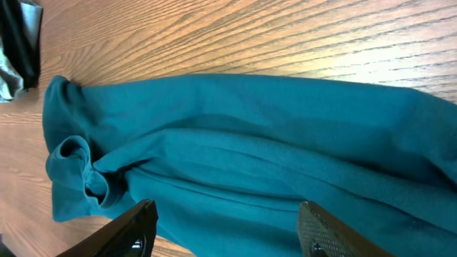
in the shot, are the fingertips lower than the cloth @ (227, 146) yes
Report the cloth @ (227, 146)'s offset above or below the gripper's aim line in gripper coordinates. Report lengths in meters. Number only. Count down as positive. 0.044
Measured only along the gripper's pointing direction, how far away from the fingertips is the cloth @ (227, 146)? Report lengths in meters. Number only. 0.134
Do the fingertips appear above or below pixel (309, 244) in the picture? above
